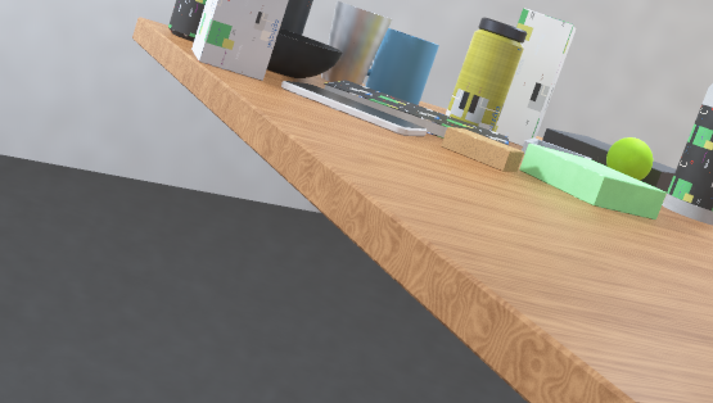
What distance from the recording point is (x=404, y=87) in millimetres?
1295

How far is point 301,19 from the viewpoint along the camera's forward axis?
1.230m

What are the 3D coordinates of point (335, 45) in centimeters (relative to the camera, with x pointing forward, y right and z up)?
(121.4, -2.6, 19.5)

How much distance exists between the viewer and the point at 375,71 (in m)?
1.307

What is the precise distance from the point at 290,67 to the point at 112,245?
6.417 ft

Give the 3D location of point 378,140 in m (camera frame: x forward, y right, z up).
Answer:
(0.827, 0.019, 0.052)

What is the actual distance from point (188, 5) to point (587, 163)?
0.491 meters

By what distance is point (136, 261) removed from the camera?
2.845m

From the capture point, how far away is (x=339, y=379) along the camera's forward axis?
2.484m

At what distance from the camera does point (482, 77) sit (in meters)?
1.137

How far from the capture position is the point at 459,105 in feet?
3.778

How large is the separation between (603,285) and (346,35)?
0.723 m

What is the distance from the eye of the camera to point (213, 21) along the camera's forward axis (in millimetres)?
946

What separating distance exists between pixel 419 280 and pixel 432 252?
0.017 metres

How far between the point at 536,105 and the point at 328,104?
14.97 inches

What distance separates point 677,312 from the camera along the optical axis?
53.9cm

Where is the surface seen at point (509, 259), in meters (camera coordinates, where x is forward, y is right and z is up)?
(0.526, 0.082, -0.031)
